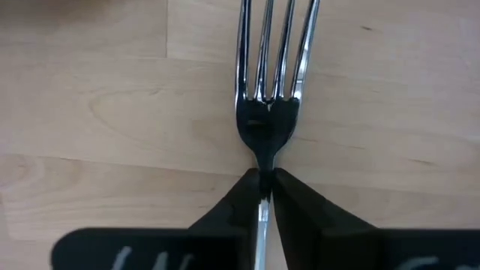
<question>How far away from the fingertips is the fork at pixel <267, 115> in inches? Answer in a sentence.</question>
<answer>The gap is 1.3 inches.</answer>
